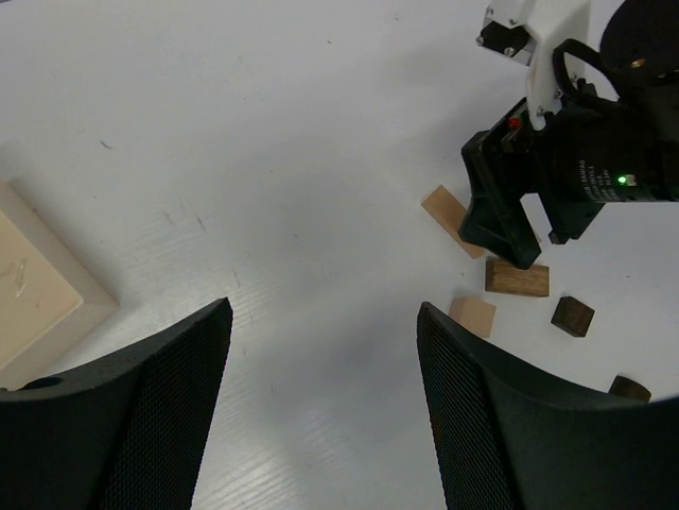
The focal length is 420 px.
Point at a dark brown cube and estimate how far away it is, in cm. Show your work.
Location: (574, 316)
Opposite edges: (557, 309), (589, 325)
Size in pixels = √((589 − 557)² + (325 − 309)²) = 36 px
True size ≈ 3.3 cm
Depth = focal length × true size ÷ size in pixels = 420 × 3.3 ÷ 36 = 38.5 cm
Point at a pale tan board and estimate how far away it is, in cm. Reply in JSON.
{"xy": [53, 303], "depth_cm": 33.9}
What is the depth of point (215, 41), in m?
0.405
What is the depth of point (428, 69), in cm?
43.5
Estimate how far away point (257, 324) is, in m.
0.364
